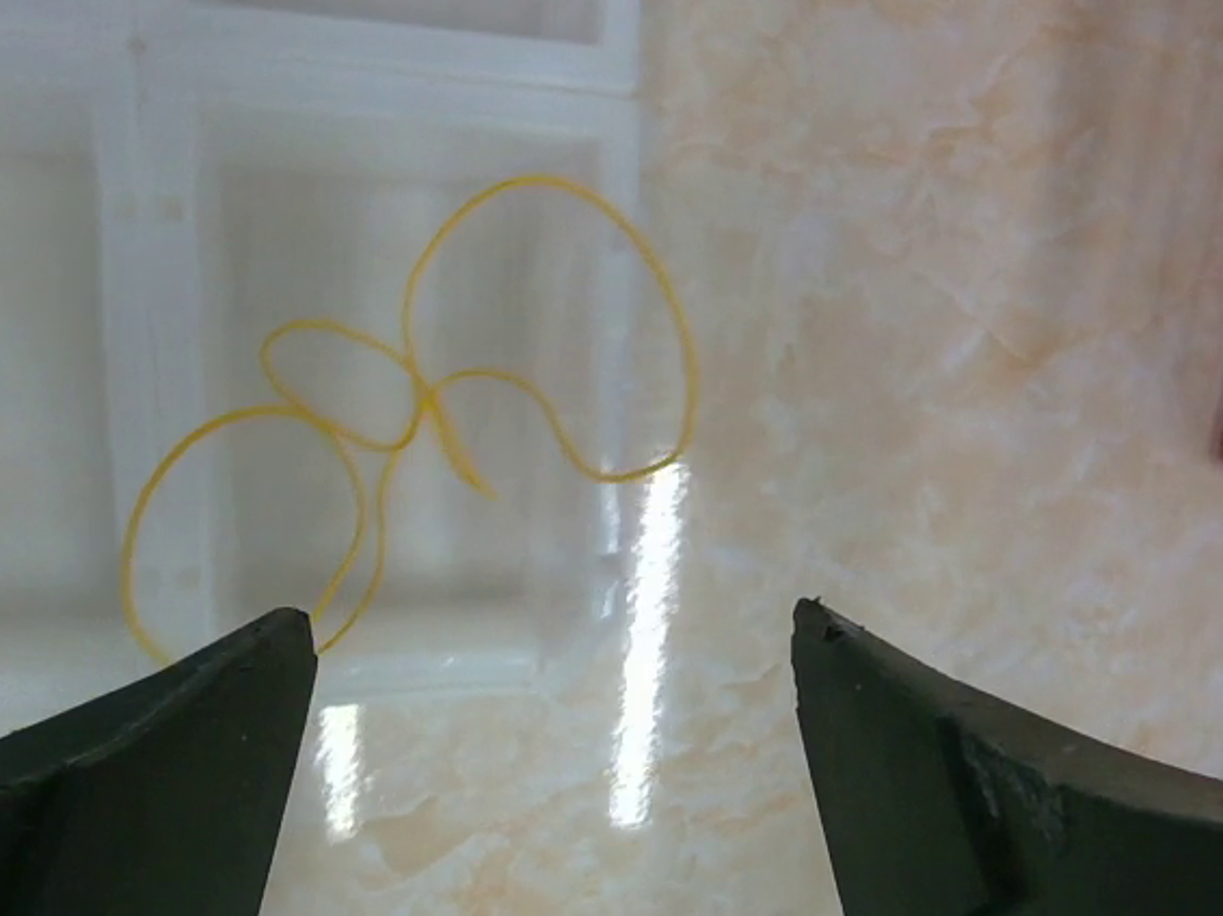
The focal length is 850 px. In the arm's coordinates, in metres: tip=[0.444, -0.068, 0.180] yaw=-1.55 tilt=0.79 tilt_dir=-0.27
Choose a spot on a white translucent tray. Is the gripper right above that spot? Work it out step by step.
White translucent tray: pixel (163, 217)
Spot straight below the gripper: (433, 522)
Error right in the image ≈ -0.071 m
Error up in the image ≈ 0.085 m
Image right, in the arm's axes = (cos(yaw), sin(yaw)) = (cos(-1.55), sin(-1.55)) = (0.021, -1.000)
Image up, in the arm's axes = (-sin(yaw), cos(yaw)) = (1.000, 0.021)
Move = error right * image right + error up * image up = -0.071 * (0.021, -1.000) + 0.085 * (1.000, 0.021) = (0.084, 0.073) m
Target = tip + move = (0.444, -0.068) + (0.084, 0.073) = (0.528, 0.005) m
Distance to move = sqrt(0.084^2 + 0.073^2) = 0.111 m
Lined up (within 0.02 m)? 0.111 >= 0.02, so no
